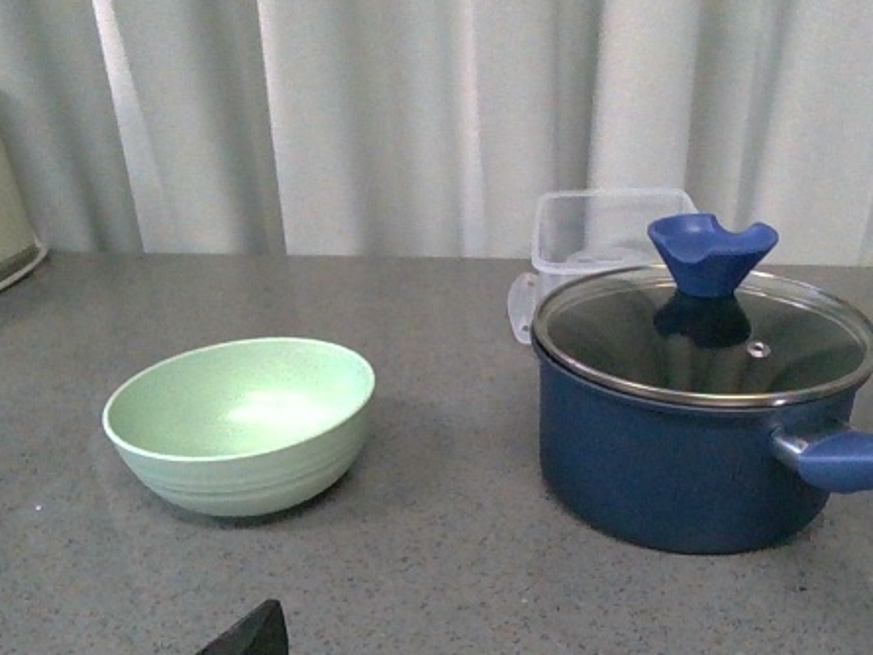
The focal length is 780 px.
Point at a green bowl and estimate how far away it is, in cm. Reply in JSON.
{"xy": [234, 428], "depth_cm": 45.2}
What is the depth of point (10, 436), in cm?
47.5
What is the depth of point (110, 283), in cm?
71.5
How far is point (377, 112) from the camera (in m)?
0.727
